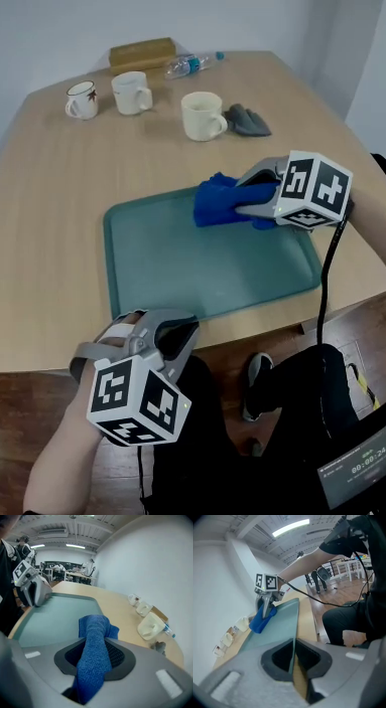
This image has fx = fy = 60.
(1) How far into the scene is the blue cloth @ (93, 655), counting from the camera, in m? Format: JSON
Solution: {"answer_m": 0.058}
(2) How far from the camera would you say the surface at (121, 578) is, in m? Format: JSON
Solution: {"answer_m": 1.098}
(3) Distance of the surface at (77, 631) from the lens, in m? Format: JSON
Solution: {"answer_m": 0.141}
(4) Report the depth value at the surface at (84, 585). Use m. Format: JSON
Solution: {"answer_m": 0.498}
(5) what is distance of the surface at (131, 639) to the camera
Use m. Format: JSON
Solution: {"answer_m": 0.169}
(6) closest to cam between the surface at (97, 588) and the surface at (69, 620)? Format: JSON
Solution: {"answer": "surface at (69, 620)"}
